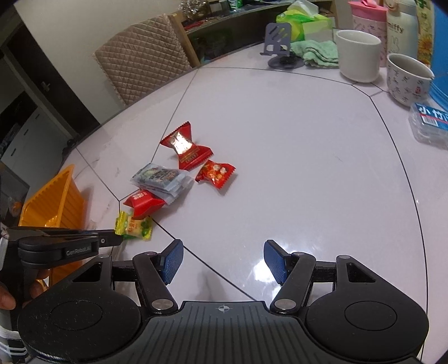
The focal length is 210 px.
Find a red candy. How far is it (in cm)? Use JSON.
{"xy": [217, 173], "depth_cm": 24.3}
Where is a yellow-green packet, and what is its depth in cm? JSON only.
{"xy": [140, 229], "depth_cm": 24.5}
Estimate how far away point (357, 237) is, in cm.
17.0
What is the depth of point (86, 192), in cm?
35.9
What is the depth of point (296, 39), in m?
0.39
